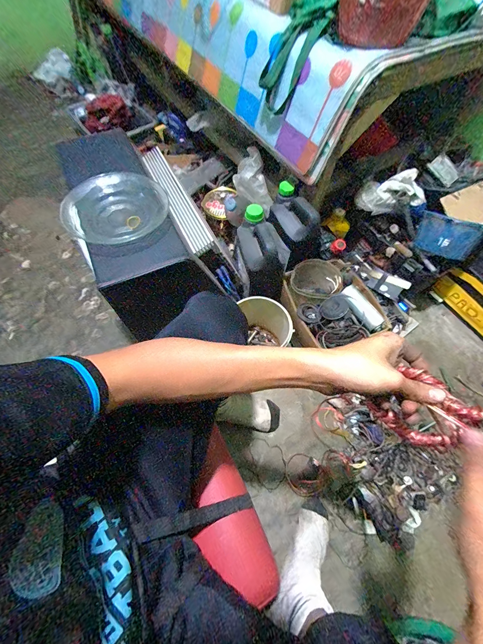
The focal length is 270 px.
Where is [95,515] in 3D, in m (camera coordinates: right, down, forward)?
(-0.183, 0.242, 0.332)

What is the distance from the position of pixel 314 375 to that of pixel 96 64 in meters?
2.016

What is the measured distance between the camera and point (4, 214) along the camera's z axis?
1.093 m

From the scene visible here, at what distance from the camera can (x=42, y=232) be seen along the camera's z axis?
3.571 feet

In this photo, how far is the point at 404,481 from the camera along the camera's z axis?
690 mm

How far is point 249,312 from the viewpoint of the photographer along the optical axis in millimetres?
765

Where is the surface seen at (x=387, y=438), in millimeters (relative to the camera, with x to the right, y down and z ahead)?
(396, 315, 719)

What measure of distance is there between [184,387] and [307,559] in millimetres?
546

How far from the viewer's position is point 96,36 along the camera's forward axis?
1212 mm

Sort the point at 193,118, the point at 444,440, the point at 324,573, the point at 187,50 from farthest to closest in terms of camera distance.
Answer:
the point at 193,118 > the point at 187,50 > the point at 324,573 > the point at 444,440

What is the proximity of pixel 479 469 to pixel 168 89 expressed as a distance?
1498 mm

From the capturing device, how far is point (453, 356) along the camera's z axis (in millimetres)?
893

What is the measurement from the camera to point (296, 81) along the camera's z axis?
2.015 feet

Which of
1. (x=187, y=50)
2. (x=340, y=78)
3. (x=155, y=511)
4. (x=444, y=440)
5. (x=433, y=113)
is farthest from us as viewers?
(x=187, y=50)

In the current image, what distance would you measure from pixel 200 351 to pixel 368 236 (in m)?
0.826

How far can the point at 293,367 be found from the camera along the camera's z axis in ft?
0.928

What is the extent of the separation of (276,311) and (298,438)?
0.362m

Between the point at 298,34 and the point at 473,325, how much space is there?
99.0cm

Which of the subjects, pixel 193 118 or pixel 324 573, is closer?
pixel 324 573

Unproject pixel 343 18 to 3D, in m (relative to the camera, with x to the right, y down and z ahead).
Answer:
(0.203, -0.601, 0.527)

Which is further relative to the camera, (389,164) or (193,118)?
(193,118)

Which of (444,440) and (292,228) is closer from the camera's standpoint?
(444,440)

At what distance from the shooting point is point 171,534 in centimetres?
40.2
